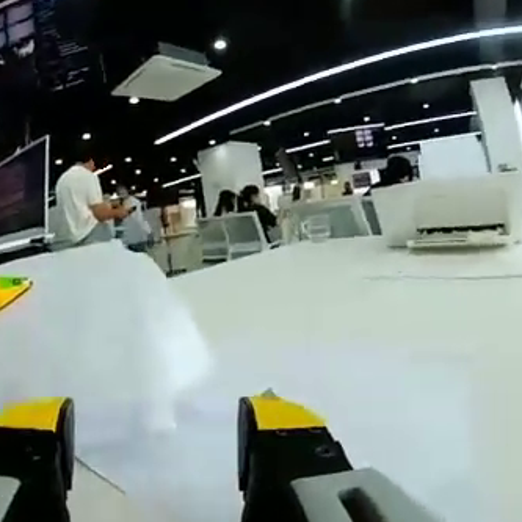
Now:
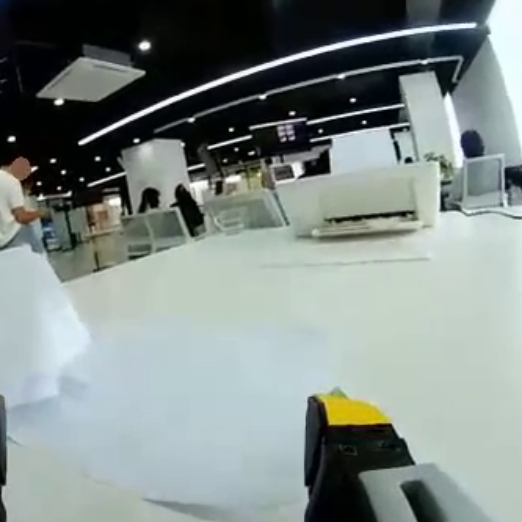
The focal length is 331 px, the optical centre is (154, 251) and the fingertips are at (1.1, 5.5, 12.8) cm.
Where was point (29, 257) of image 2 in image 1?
[121, 251]
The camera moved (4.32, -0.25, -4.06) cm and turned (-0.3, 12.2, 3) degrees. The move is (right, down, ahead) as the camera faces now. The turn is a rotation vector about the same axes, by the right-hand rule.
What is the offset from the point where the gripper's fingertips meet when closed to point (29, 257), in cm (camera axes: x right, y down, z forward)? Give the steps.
Same point in image 1: (121, 251)
Lens distortion: too large to triangulate
Estimated depth: about 34.3 cm
Right of the camera: about -13.7 cm
Down from the camera: about 0.7 cm
From the fingertips = (right, down, depth) - fingertips = (-13.7, 0.7, 34.3) - (1.1, 5.5, 12.8) = (-14.8, -4.8, 21.5) cm
Is that point where the fingertips would close? no
